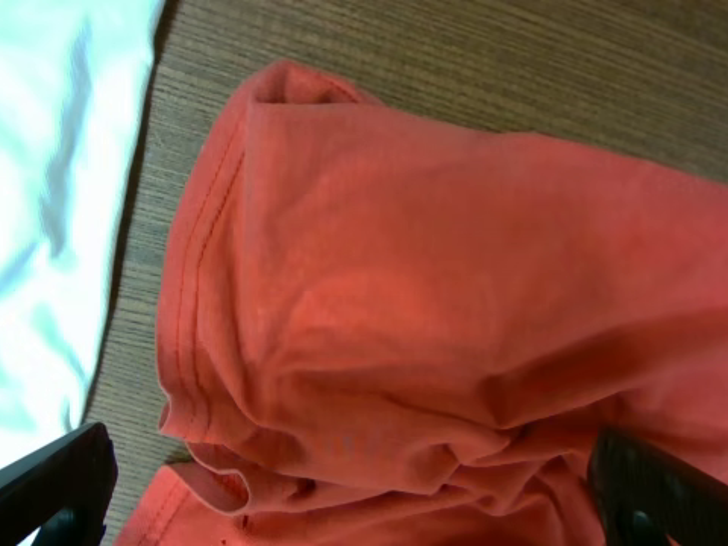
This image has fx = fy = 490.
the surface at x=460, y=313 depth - 19.2cm
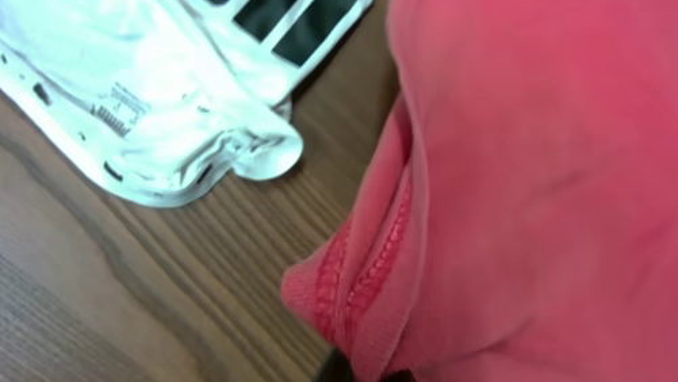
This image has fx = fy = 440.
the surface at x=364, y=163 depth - 29.0cm
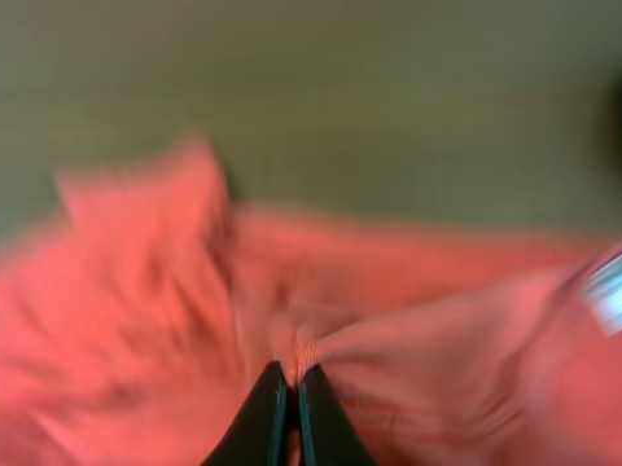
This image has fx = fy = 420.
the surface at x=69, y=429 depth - 20.9cm
